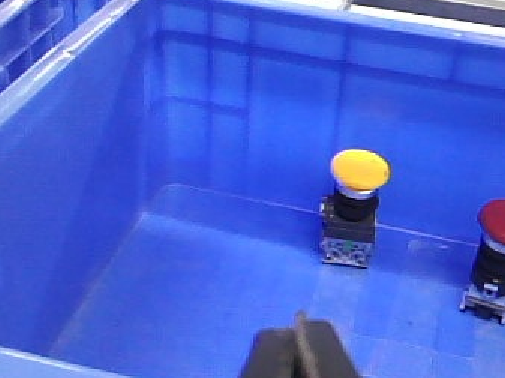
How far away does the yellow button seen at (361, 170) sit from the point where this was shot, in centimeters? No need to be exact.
about 45 centimeters
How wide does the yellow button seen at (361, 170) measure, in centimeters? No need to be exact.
about 4 centimeters
